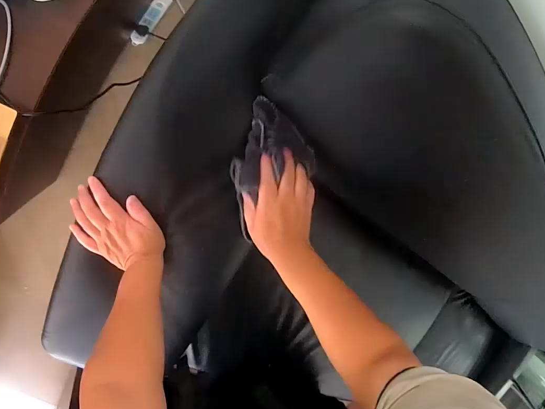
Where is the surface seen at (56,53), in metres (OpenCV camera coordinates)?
(-0.349, -0.268, 0.409)

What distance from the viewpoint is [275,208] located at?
1.399 ft

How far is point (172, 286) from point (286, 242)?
0.199 meters

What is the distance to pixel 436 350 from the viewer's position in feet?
3.439

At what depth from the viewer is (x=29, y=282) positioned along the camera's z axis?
0.988 meters

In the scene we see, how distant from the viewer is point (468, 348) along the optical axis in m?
1.127

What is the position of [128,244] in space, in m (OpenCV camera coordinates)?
(-0.192, 0.052, 0.400)

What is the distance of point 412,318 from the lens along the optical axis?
0.960 metres

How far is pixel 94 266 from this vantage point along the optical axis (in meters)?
0.420

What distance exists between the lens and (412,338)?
0.984 m

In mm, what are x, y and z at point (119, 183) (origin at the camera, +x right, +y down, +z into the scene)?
(-204, -32, 399)

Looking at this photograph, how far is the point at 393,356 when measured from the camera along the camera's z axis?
0.322 meters

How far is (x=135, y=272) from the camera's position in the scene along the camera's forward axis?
1.258 ft
